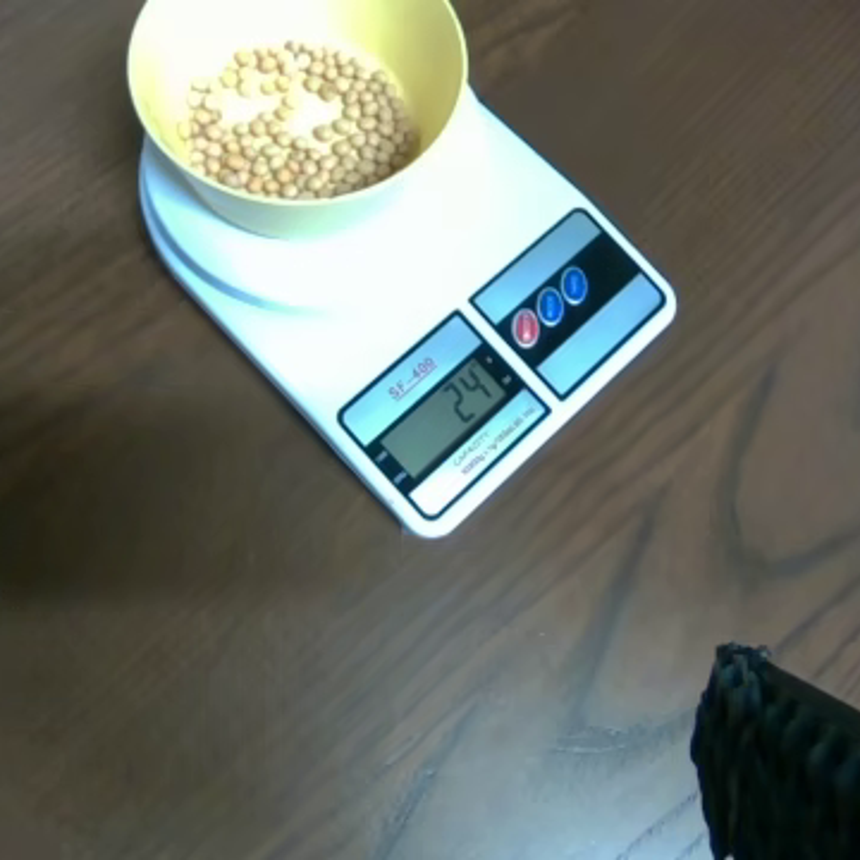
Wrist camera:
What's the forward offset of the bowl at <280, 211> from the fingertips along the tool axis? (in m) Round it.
About 0.20 meters.
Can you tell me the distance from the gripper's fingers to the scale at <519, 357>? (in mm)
That's about 236 millimeters.
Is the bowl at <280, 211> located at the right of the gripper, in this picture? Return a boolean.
false
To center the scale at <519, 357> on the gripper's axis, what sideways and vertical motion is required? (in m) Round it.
You'd move 0.07 meters to the right and 0.04 meters down.
